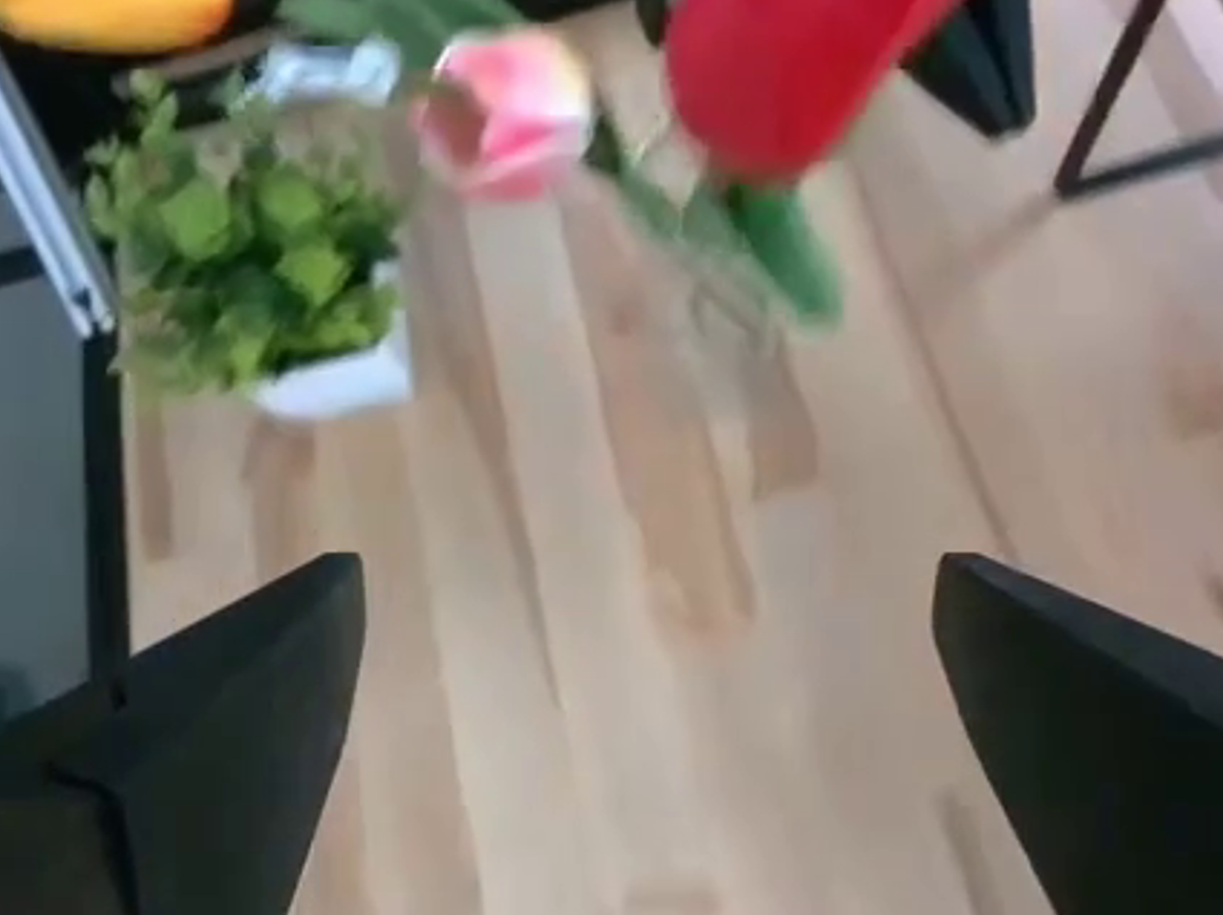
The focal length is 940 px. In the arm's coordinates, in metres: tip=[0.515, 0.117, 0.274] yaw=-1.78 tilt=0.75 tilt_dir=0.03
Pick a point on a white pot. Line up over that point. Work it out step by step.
White pot: at (355, 381)
Where the gripper would land: (769, 740)
Gap right in the image ≈ -0.162 m
Gap up in the image ≈ 0.146 m
Image right, in the arm's axes = (cos(yaw), sin(yaw)) = (cos(-1.78), sin(-1.78)) = (-0.208, -0.978)
Image up, in the arm's axes = (-sin(yaw), cos(yaw)) = (0.978, -0.208)
Move = gap right * image right + gap up * image up = -0.162 * (-0.208, -0.978) + 0.146 * (0.978, -0.208) = (0.176, 0.128) m
New position = tip + move = (0.515, 0.117) + (0.176, 0.128) = (0.691, 0.245) m
Length of the move = sqrt(0.176^2 + 0.128^2) = 0.218 m
Lined up already (within 0.02 m)? 0.218 >= 0.02, so no
